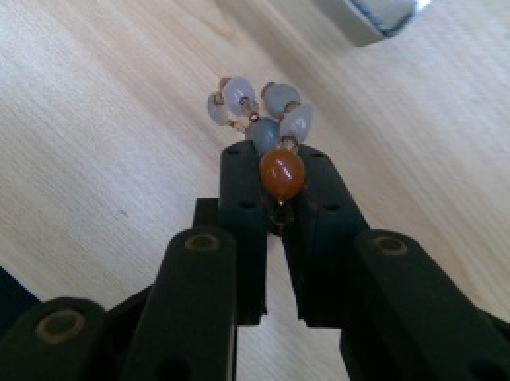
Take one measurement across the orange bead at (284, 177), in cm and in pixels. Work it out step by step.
Actual size: about 1.1 cm
Endpoints: (270, 152), (295, 196)
Size in the image = sqrt((295 - 270)^2 + (196 - 152)^2) = 51 px
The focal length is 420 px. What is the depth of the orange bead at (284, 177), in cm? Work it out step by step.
Distance from the camera = focal length * actual size / size in the image = 420 * 1.1 / 51 = 9.1 cm
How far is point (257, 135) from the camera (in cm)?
11.3
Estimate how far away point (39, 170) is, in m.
0.17
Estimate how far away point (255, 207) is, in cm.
8.1
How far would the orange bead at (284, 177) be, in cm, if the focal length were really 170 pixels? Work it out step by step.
Distance from the camera = focal length * actual size / size in the image = 170 * 1.1 / 51 = 3.7 cm
